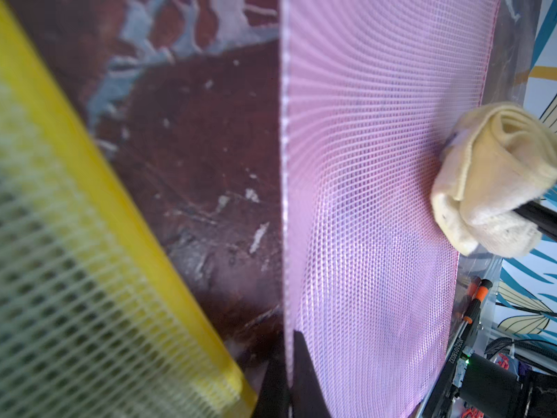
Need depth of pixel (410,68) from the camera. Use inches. 4.4
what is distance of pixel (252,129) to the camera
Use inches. 2.8
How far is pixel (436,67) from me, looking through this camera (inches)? 5.2
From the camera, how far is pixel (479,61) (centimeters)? 17.3
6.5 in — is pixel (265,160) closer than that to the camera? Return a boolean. true
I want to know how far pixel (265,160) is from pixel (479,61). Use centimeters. 20.9
